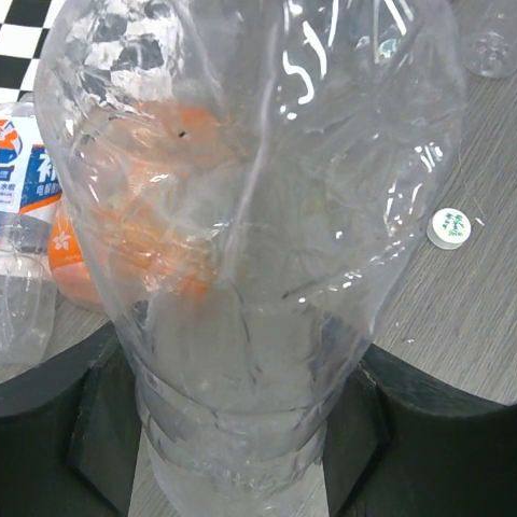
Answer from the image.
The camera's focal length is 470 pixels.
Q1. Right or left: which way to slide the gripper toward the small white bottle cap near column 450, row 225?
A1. Right

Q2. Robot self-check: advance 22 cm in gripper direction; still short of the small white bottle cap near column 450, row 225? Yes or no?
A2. No

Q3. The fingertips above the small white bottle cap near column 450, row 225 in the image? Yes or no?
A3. No

